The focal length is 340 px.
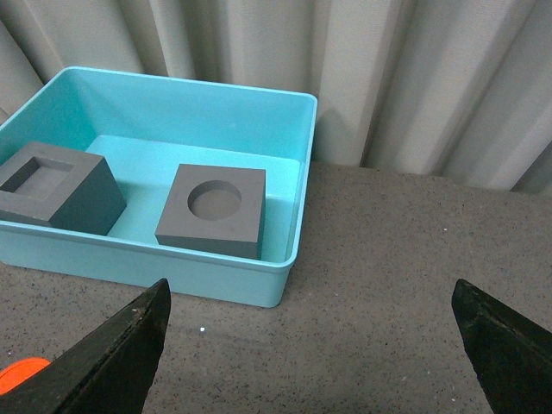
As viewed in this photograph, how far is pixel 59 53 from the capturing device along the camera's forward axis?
1.368 feet

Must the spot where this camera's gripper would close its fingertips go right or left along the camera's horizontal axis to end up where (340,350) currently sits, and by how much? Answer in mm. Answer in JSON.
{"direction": "right", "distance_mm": 51}

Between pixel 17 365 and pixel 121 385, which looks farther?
pixel 17 365

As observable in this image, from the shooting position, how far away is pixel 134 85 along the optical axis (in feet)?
1.419

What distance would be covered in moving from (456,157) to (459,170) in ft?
0.077

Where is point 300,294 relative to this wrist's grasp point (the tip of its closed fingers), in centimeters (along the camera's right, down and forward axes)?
(1.7, 6.3, 25.2)

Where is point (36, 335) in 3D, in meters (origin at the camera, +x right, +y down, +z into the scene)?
(-0.224, 0.116, 0.317)

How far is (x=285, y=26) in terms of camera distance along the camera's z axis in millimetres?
378

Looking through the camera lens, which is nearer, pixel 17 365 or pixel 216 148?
pixel 17 365

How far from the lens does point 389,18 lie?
12.99 inches

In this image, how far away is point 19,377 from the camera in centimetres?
22.2

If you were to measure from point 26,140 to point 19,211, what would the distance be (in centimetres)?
11.7

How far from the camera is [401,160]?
19.03 inches

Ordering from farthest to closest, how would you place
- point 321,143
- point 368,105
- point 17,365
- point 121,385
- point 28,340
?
point 321,143 > point 368,105 > point 28,340 > point 17,365 > point 121,385

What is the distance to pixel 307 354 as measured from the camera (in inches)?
12.36

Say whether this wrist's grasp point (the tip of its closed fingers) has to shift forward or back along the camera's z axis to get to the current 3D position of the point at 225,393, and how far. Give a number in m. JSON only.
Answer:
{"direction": "forward", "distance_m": 0.191}

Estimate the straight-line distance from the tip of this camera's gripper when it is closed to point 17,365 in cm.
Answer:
23.6

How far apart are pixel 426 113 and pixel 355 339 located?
0.923 ft

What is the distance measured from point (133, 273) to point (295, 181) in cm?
23.0

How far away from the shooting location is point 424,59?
0.386 meters

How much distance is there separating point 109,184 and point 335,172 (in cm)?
28.1

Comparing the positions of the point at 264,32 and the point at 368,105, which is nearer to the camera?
the point at 264,32

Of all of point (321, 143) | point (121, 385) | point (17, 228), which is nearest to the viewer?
point (121, 385)

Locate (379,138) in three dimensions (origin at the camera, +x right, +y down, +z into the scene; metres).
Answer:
(0.145, -0.103, 0.487)

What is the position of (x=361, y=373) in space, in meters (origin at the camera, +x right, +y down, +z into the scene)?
(0.076, 0.145, 0.306)

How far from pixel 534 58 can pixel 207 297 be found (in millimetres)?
436

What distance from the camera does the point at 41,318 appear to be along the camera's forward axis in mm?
327
